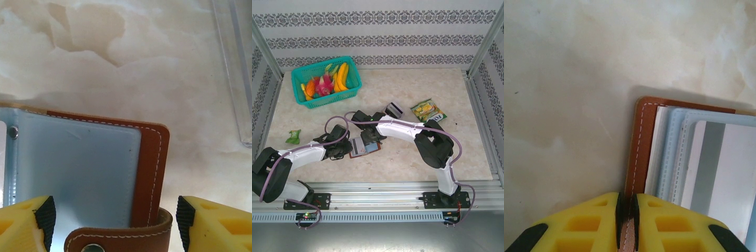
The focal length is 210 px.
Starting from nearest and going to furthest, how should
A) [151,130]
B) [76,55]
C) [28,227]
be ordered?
[28,227] → [151,130] → [76,55]

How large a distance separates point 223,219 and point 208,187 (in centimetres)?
6.3

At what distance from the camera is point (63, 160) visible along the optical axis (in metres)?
0.093

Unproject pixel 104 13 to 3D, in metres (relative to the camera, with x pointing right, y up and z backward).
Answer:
(-0.011, 0.058, -0.106)

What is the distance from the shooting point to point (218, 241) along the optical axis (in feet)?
0.196

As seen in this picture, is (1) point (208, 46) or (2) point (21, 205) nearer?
(2) point (21, 205)

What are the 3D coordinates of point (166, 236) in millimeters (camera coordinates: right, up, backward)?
(16, -45, -83)

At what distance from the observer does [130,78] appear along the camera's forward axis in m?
0.113

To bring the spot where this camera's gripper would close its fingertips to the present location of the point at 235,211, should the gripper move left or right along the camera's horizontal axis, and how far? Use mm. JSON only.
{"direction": "right", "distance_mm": 44}

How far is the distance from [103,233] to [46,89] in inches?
2.98

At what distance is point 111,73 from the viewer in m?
0.111

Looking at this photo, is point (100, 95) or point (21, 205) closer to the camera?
point (21, 205)

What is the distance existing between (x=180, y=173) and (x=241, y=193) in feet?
0.147

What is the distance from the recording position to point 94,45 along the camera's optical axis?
107 mm

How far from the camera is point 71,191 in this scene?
94mm

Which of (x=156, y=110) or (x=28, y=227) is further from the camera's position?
(x=156, y=110)

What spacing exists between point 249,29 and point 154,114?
70mm

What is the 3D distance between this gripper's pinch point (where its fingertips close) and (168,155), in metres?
0.046

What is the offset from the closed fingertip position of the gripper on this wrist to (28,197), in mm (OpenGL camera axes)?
(-45, 1, -7)

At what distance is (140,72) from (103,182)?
0.201 ft

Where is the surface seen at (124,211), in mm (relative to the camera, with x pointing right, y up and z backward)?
(-1, -38, -91)

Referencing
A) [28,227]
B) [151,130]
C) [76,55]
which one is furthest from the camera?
[76,55]

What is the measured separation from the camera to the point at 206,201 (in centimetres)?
8.3

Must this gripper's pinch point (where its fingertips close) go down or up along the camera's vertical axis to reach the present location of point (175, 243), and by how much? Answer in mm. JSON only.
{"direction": "down", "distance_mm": 41}

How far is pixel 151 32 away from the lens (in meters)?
0.110

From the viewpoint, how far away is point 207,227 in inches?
2.60
